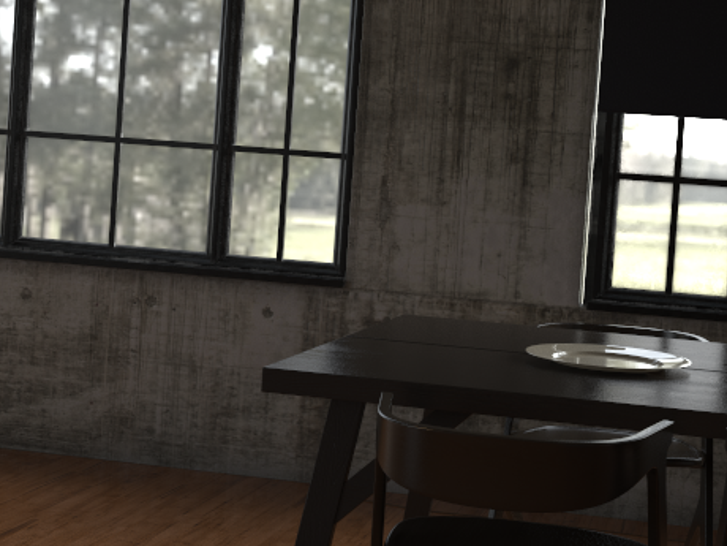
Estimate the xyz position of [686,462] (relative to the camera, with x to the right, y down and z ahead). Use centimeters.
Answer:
(115, 68, 496)

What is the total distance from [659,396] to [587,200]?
108 inches

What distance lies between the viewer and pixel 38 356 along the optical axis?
7.27 meters

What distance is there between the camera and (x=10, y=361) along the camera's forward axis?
732 cm

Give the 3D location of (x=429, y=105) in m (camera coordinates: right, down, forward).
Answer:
(0.31, -0.80, 6.65)

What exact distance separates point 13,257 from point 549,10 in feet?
9.67

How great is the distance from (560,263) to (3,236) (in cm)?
287

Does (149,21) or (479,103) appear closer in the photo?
(479,103)

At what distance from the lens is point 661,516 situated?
3.50 meters

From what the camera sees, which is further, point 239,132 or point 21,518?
point 239,132

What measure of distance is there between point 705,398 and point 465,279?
2.87 metres

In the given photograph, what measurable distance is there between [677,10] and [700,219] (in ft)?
3.21

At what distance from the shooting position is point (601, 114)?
21.4 ft

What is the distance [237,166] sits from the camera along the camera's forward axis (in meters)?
7.04

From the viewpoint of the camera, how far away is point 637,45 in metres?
6.38

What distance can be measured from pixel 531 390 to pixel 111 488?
332 centimetres

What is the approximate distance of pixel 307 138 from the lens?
22.7ft

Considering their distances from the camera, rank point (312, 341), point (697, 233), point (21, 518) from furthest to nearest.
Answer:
point (312, 341) → point (697, 233) → point (21, 518)

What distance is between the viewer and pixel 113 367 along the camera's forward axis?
282 inches

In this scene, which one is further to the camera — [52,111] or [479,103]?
[52,111]

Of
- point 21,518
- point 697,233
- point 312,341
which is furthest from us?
point 312,341

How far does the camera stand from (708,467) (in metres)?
5.13

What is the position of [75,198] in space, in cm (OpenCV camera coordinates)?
(-146, -38, 728)
